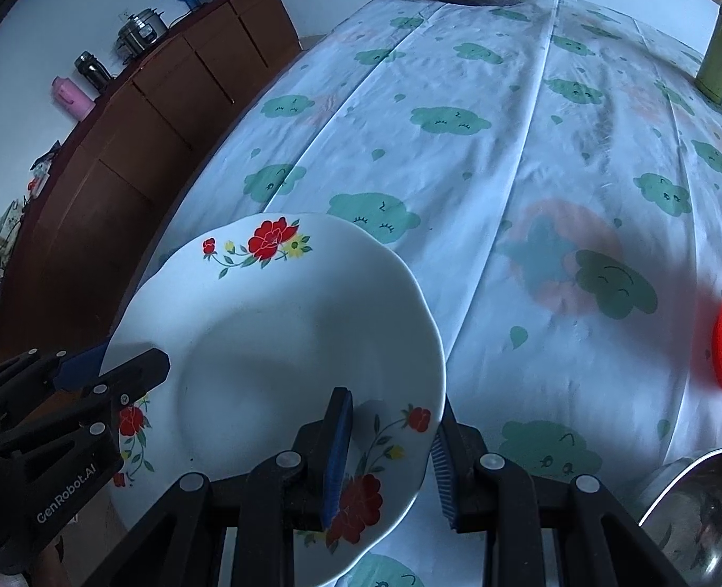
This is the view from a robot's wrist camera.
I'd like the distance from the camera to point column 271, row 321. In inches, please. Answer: The camera is 6.1 inches from point column 271, row 321.
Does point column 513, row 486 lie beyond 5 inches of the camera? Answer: No.
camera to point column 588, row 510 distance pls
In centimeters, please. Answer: 4.8 centimeters, roughly.
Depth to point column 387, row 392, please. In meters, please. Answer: Depth: 0.115 meters.
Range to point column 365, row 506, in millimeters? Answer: The depth is 92 millimeters.
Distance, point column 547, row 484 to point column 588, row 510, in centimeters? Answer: 1.6 centimeters or so.
